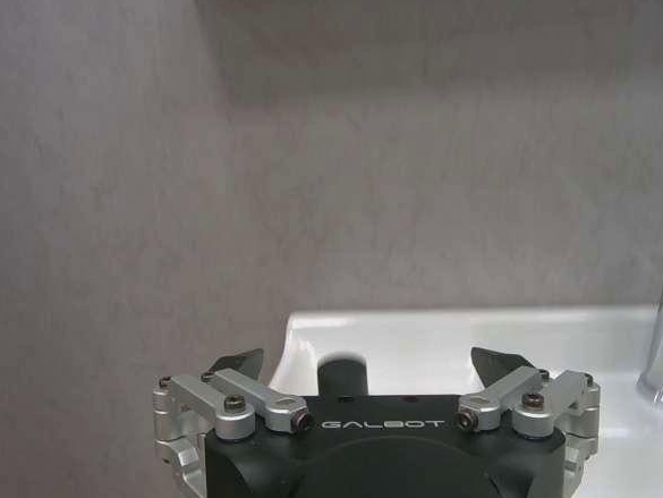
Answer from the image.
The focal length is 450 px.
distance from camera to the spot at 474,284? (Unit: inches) about 19.1 inches
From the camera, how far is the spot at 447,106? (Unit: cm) about 44.1 centimeters
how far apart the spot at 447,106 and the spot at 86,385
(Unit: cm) about 56.8 centimeters
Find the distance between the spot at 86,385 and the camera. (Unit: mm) about 593 millimeters
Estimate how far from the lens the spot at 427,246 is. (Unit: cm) about 48.1 centimeters
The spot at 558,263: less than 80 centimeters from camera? yep
